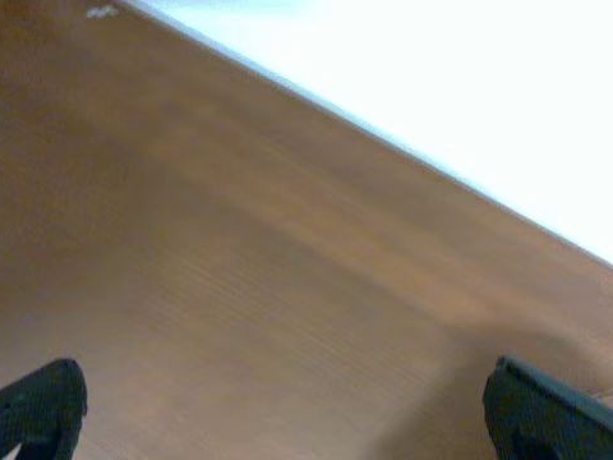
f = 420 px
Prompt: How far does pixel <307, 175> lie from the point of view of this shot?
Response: 17.8 inches

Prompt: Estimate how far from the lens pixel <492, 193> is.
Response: 18.6 inches

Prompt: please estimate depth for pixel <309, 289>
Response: 16.6 inches

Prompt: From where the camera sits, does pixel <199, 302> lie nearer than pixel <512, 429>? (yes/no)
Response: No

